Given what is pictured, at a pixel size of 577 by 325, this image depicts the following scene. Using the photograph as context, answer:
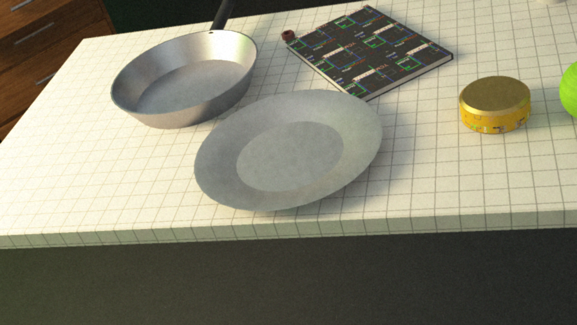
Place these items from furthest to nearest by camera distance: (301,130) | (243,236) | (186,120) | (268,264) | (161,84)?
(268,264)
(161,84)
(186,120)
(301,130)
(243,236)

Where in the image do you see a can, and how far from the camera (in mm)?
(495,104), 830 mm

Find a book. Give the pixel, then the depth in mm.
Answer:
[368, 53], 1042 mm

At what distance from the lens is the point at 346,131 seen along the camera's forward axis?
0.91 meters

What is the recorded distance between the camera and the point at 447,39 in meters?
1.04

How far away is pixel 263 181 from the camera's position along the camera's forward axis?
871 millimetres

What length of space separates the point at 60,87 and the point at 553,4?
83.5 centimetres

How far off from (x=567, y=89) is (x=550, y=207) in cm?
15.4

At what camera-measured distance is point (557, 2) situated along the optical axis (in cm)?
104.3

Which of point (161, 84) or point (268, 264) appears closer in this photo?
point (161, 84)

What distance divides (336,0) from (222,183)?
2014mm

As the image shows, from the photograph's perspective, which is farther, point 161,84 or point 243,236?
point 161,84

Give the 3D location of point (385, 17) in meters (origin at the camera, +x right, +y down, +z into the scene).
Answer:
(0.158, -0.236, 1.118)

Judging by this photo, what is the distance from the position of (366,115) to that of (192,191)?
0.816ft

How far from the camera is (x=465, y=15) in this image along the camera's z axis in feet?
3.55

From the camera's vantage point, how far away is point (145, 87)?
3.728 feet

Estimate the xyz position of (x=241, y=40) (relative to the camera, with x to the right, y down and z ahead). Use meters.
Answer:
(-0.077, -0.198, 1.118)

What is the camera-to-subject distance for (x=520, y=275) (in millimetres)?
1495

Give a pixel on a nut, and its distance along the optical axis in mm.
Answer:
(288,35), 1151 mm

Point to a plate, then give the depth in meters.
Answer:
(288, 149), 0.911 meters

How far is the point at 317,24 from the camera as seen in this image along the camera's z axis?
1178mm
